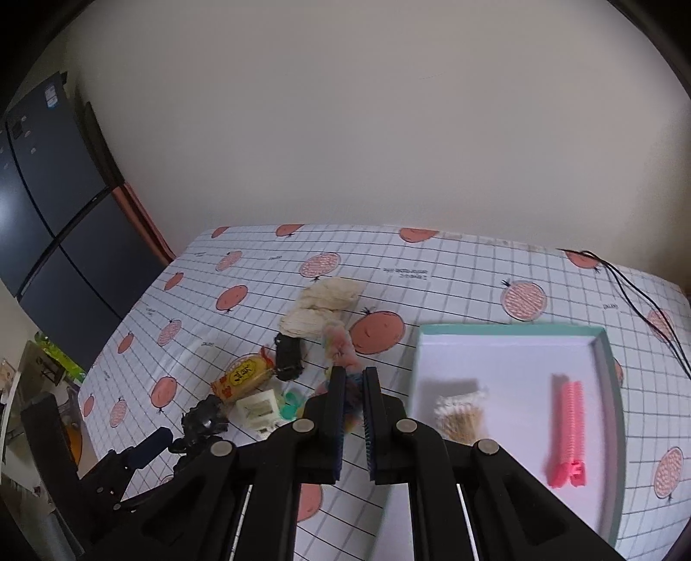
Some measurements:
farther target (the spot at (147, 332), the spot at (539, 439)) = spot at (147, 332)
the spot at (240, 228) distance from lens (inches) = 26.1
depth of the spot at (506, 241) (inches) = 14.2
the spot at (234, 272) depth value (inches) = 20.4
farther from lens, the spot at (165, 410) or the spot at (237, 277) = spot at (237, 277)
